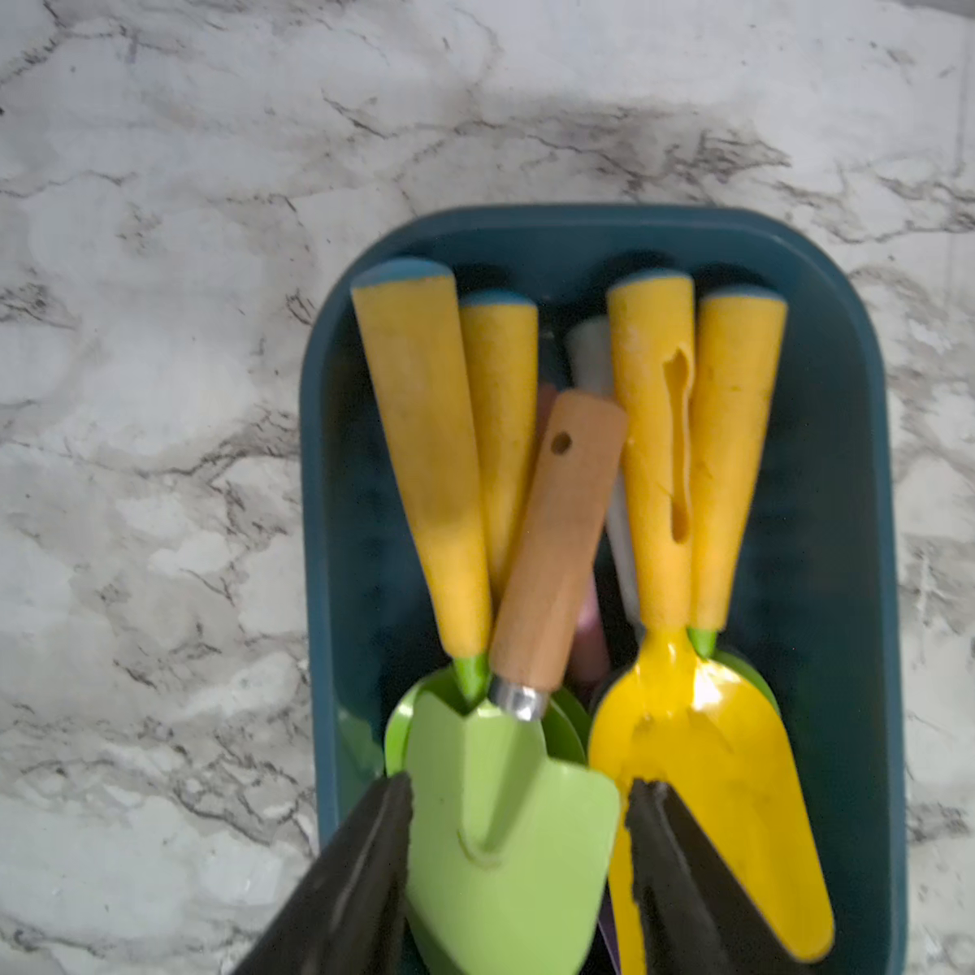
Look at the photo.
Prompt: How far forward along the tool axis does the pale wooden handle located at [588, 424] sit relative to the gripper's fingertips? Answer in m.
Response: Around 0.088 meters

Prompt: Vertical misalignment, gripper frame, to the pale wooden handle located at [588, 424]: how much and which way? Answer in m.
Response: Up 0.034 meters

Prompt: gripper has to go left to reach the pale wooden handle located at [588, 424]? Yes or no?
Response: No

